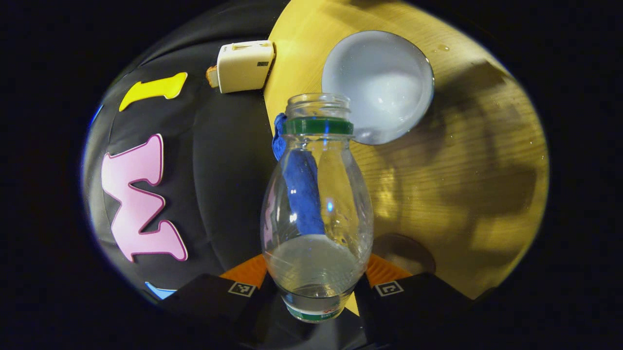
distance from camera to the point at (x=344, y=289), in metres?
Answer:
0.070
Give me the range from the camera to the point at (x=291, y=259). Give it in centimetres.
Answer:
7.0
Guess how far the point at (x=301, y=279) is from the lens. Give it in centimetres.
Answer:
6.9
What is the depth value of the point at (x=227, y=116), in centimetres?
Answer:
35.0
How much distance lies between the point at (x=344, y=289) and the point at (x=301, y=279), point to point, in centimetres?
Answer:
2.9
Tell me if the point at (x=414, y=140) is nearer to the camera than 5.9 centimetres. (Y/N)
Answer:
N
